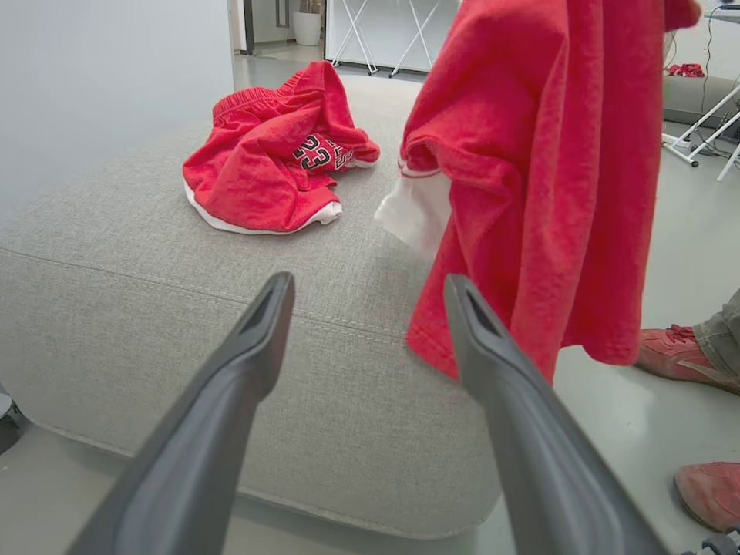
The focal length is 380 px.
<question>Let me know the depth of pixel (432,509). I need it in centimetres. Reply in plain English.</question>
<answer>Pixel (432,509) is at a depth of 32.2 centimetres.</answer>
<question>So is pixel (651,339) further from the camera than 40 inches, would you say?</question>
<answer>no</answer>
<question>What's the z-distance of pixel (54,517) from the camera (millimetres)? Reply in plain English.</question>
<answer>In this image, the depth of pixel (54,517) is roughly 419 millimetres.</answer>
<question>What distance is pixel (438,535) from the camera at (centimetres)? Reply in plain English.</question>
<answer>Looking through the camera, pixel (438,535) is about 35.0 centimetres away.</answer>
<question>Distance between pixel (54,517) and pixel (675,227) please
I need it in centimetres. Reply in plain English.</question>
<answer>Pixel (54,517) and pixel (675,227) are 173.0 centimetres apart.</answer>
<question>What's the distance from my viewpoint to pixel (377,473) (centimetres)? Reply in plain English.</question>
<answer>In this image, the depth of pixel (377,473) is roughly 30.3 centimetres.</answer>
